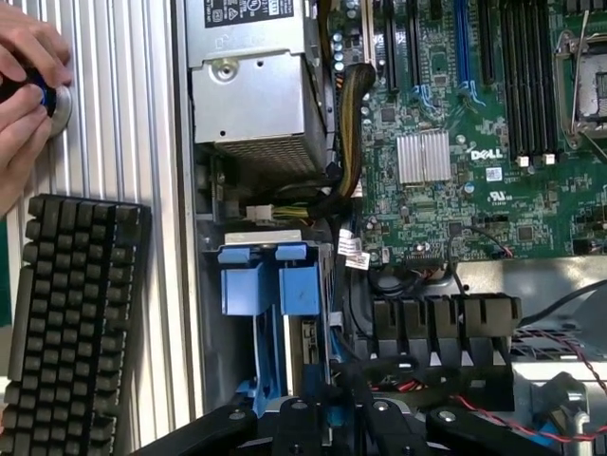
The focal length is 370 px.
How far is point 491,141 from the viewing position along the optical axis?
320 mm

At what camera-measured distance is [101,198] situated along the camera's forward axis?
39.5 centimetres

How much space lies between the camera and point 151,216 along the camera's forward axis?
0.381m

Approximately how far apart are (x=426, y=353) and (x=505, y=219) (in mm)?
138

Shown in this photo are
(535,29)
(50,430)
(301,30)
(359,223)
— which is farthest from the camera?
(50,430)

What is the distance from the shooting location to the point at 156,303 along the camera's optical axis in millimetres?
387

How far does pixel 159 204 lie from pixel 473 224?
305 mm

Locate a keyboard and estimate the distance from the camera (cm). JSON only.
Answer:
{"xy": [71, 313], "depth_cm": 35.9}

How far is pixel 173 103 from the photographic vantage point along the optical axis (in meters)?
0.387

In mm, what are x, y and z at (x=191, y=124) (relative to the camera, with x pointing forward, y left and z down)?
(208, 63, -60)

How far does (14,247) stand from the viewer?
40.5 centimetres

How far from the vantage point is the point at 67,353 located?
35.8 cm

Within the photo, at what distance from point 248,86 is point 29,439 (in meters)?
0.404

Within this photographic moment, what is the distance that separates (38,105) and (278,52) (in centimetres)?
28.7

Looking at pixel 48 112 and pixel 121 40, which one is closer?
pixel 48 112

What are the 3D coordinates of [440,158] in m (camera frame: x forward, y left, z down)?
(0.316, -0.117, -0.063)

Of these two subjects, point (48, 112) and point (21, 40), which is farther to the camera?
point (48, 112)

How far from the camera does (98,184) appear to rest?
0.395 m
